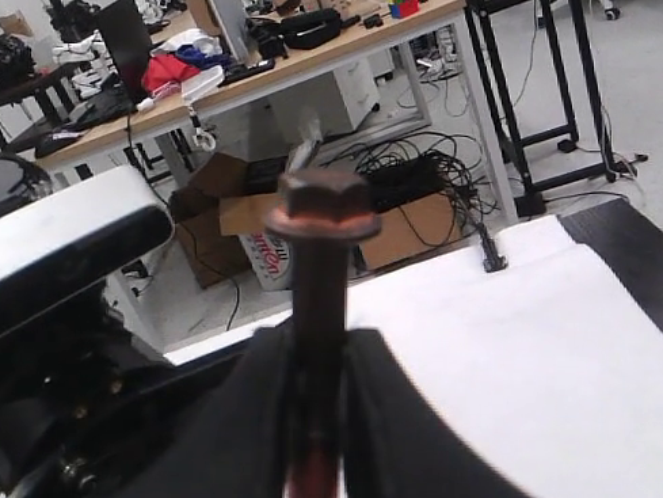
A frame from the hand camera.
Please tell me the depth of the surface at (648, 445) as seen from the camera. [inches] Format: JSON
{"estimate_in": 17.9}

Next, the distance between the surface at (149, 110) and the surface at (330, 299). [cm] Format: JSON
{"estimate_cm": 176.4}

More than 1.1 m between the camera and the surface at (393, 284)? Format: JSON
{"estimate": false}

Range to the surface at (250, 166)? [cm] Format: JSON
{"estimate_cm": 229.7}

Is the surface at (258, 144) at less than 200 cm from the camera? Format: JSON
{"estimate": false}

